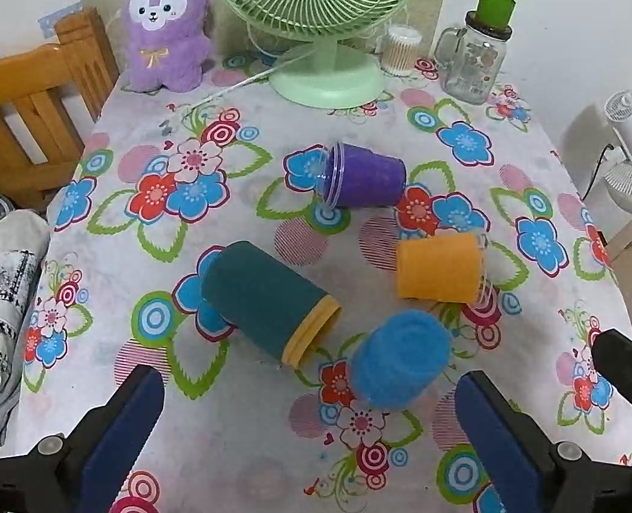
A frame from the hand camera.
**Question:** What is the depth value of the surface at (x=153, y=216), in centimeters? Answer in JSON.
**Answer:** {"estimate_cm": 38.2}

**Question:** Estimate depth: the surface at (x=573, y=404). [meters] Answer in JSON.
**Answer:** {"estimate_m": 0.294}

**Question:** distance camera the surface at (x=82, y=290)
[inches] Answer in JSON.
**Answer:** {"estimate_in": 13.0}

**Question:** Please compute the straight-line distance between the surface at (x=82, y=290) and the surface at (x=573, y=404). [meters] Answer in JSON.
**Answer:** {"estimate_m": 0.532}

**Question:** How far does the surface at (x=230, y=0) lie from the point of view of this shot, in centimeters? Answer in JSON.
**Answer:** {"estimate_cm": 33.2}

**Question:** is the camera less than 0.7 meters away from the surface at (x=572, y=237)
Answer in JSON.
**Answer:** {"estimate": true}

